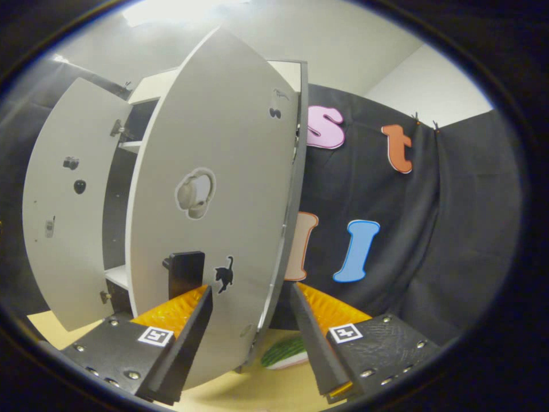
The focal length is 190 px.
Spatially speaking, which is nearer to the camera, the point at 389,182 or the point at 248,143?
the point at 248,143

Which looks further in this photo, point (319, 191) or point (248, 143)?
point (319, 191)

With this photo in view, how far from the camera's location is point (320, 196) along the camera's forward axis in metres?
0.685

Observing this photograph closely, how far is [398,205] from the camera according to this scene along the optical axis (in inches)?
26.73

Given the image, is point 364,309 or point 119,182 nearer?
point 119,182

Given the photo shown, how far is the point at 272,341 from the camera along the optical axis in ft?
2.059

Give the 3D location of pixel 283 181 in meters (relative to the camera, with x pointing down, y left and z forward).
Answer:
(-0.047, -0.016, 0.308)

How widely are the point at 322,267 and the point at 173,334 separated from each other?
71.2 centimetres

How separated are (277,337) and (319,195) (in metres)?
0.762

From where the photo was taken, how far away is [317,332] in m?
0.075

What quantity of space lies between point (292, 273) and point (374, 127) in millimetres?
814

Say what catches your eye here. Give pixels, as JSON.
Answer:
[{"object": "dark handle", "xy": [185, 272]}, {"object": "small cat sticker", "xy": [224, 273]}, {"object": "headphone sticker", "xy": [194, 193]}, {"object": "watermelon-slice toy", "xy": [285, 352]}]

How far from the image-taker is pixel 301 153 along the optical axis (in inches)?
13.02

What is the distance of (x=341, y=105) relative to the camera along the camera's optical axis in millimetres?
688

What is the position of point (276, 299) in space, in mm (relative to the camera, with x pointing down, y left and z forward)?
(213, -10, 326)

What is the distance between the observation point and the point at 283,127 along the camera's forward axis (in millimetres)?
289

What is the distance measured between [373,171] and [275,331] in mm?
949

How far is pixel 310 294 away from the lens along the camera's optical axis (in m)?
0.122
